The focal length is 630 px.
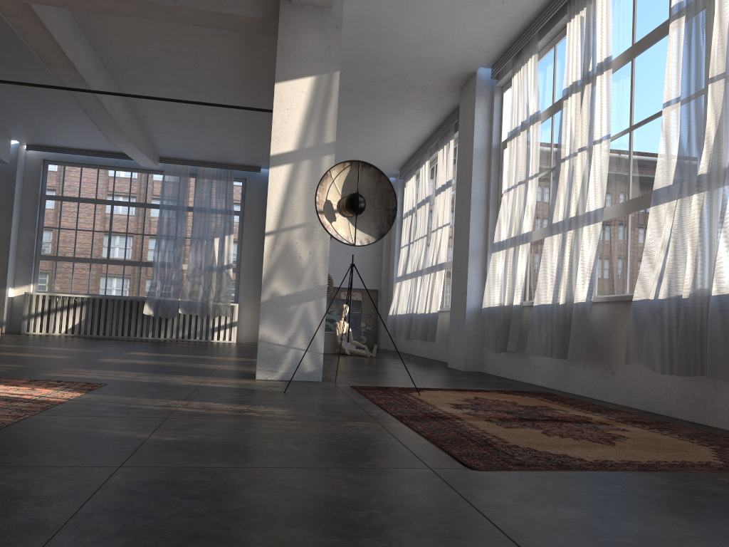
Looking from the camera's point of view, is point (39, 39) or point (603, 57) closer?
point (603, 57)

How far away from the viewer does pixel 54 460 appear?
220 centimetres

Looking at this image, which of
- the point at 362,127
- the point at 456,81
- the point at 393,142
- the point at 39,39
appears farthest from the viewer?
the point at 393,142

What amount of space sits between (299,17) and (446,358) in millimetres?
5883

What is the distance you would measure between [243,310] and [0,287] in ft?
16.1

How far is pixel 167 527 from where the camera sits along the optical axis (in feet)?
5.14

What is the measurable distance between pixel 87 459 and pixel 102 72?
318 inches

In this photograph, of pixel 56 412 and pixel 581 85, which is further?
pixel 581 85

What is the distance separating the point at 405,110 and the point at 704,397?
7.17 metres

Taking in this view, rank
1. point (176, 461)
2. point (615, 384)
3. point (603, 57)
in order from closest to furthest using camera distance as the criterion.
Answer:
point (176, 461)
point (615, 384)
point (603, 57)

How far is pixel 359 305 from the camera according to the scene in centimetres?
1472

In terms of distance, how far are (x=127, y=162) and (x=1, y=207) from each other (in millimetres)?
2646

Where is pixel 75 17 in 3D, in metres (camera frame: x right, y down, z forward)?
(-3.73, -3.18, 7.43)

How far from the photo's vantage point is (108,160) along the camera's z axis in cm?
1386

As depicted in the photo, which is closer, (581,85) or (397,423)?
(397,423)

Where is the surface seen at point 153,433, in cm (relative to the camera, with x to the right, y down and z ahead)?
(-106, 65, 280)

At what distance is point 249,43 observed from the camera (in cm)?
788

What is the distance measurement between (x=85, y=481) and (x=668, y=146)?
4201 mm

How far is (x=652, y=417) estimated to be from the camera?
14.0 ft

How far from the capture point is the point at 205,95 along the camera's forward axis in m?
9.83

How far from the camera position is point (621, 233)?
17.6ft

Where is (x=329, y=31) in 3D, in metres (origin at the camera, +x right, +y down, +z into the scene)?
(-0.58, -2.39, 5.89)

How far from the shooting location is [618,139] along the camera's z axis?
18.0 feet
